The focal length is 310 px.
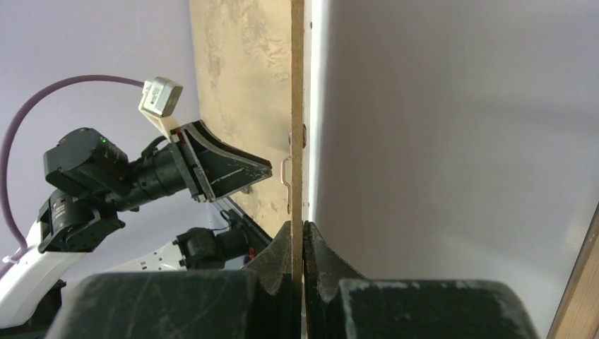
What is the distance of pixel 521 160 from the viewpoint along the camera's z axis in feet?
0.69

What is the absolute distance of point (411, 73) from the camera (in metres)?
0.27

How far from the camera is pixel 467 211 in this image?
0.25 m

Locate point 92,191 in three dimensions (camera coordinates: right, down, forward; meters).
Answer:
(-0.243, 0.021, 0.347)

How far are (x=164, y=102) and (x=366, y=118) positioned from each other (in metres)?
0.23

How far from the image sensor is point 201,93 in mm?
771

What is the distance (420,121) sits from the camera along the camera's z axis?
0.879 feet

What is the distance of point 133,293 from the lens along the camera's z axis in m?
0.03

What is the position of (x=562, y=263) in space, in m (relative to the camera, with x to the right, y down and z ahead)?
(0.171, 0.060, 0.201)

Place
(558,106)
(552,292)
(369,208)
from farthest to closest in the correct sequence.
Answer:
(369,208)
(552,292)
(558,106)

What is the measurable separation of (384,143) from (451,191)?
0.261 feet

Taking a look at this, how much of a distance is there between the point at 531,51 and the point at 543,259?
0.456ft

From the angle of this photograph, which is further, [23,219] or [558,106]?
[23,219]

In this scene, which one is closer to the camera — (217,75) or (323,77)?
(323,77)

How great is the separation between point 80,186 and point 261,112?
0.28 m

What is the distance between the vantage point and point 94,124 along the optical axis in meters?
0.70

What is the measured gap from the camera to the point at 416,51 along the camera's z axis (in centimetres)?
25.8
